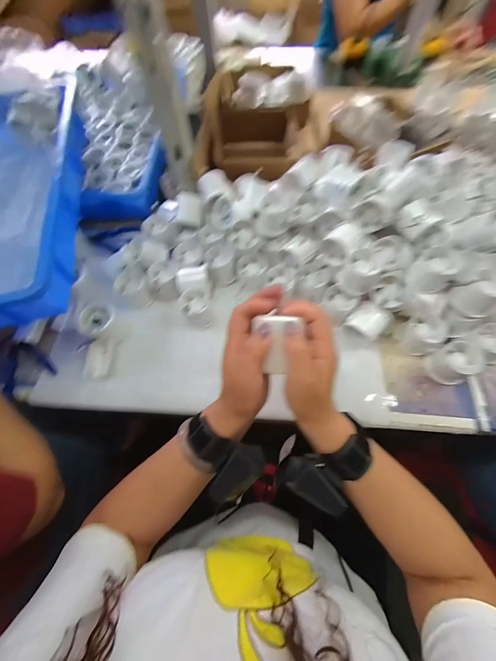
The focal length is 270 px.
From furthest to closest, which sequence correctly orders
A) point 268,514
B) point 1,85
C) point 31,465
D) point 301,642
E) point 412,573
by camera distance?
point 1,85, point 268,514, point 31,465, point 412,573, point 301,642

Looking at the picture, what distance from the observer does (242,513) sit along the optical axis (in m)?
0.42

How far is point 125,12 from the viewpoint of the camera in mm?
318

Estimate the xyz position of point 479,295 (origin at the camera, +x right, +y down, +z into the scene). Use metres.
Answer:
(0.339, -0.052, 0.389)

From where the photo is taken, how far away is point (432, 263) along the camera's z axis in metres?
0.42

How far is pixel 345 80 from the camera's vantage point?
922 mm

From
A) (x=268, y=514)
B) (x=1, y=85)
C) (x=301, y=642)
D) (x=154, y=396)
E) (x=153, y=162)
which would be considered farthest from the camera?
(x=1, y=85)

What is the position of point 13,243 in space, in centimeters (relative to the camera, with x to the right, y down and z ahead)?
(-41.6, -15.4, 47.1)

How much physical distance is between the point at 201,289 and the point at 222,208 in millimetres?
159

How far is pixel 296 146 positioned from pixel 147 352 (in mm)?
574

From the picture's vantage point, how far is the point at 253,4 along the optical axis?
66.55 inches

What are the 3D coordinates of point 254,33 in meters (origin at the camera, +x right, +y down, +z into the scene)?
(0.040, -1.909, 1.708)

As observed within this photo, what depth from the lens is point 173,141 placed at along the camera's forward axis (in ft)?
1.46

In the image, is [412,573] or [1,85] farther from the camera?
[1,85]

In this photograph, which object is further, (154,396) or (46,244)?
(154,396)

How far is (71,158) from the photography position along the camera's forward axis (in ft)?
1.57

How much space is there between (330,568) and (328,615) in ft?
0.69

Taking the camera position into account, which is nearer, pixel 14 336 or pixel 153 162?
pixel 14 336

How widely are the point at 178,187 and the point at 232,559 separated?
1.888 feet

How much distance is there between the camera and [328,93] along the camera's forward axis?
0.94 meters

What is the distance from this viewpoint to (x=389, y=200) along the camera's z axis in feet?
1.38

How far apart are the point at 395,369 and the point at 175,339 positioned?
1.289 ft

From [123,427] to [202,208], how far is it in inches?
20.51
